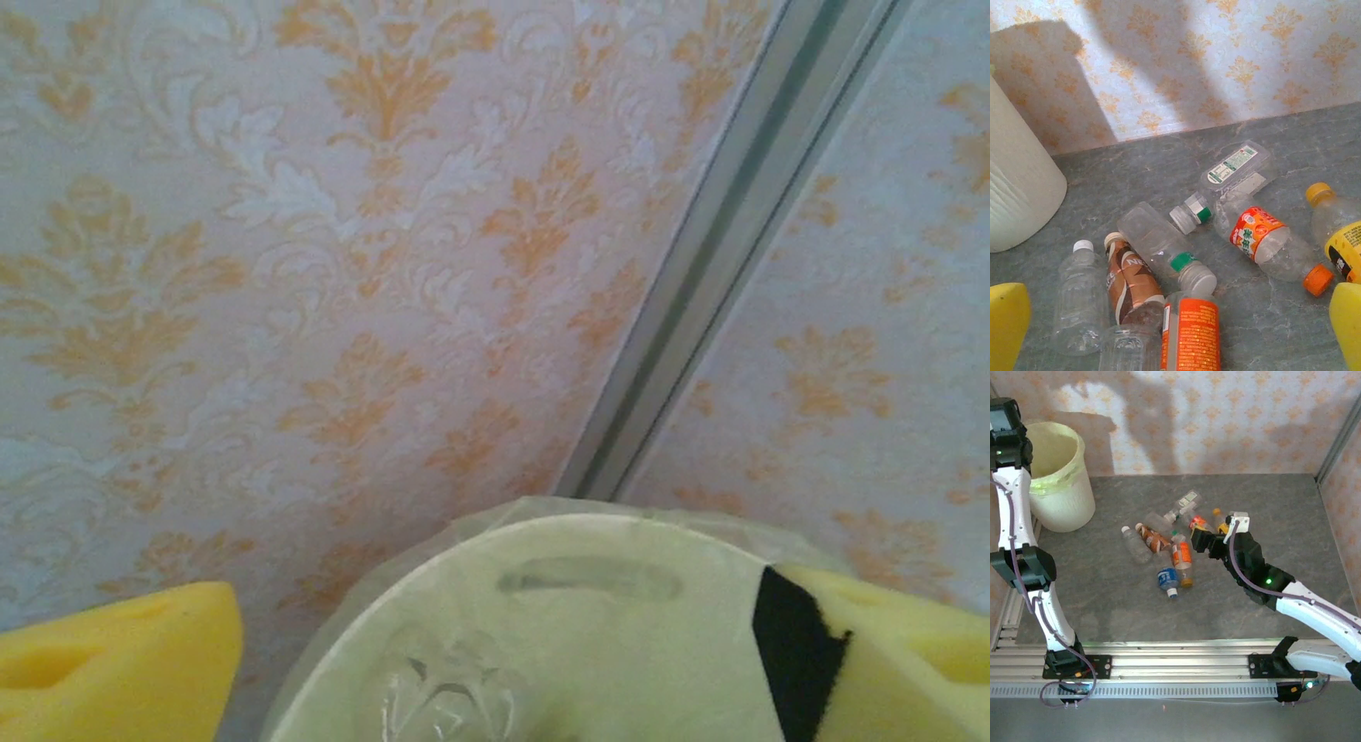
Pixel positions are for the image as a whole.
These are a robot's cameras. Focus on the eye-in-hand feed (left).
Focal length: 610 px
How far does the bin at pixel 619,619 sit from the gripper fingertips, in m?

0.229 m.

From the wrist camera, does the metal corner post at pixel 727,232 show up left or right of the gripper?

Right.

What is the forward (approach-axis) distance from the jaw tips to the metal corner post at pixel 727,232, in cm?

21.3 cm.

